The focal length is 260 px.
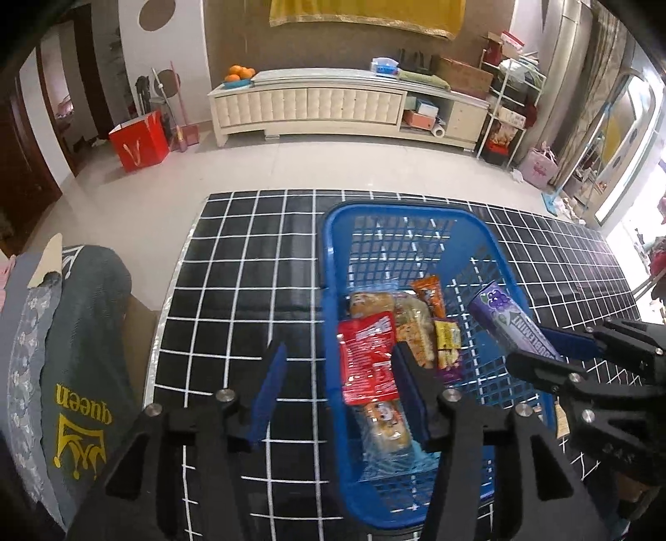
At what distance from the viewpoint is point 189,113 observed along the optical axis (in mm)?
1368

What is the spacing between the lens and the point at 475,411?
6.4 centimetres

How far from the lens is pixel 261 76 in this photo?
107.4 cm

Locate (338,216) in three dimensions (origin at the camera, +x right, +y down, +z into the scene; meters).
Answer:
(0.001, -0.057, 0.226)

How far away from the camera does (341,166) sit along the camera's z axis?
49.12 inches

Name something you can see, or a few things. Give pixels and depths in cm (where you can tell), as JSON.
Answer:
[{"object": "white cabinet", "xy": [316, 103], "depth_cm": 120.9}, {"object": "blue plastic basket", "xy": [333, 257]}, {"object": "purple Doublemint box", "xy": [512, 324], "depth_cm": 12.7}, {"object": "red snack packet", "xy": [366, 357], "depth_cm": 24.0}, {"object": "red bag", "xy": [139, 142], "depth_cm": 109.9}]

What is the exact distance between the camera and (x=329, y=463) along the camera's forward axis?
0.22 m

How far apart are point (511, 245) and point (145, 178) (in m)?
1.86

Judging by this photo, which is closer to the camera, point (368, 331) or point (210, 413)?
point (210, 413)

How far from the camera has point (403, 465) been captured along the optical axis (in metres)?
0.18

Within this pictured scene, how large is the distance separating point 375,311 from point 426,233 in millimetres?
102

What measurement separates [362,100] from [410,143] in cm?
44.7

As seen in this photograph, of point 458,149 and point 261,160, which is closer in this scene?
point 261,160

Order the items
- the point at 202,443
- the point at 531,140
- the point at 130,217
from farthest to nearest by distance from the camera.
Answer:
the point at 531,140, the point at 130,217, the point at 202,443

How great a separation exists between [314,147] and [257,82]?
53.2cm

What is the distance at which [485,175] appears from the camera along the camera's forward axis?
53.49 inches

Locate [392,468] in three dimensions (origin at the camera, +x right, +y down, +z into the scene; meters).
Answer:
(0.049, 0.166, 0.175)

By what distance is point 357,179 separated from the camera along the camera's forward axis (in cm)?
119.4
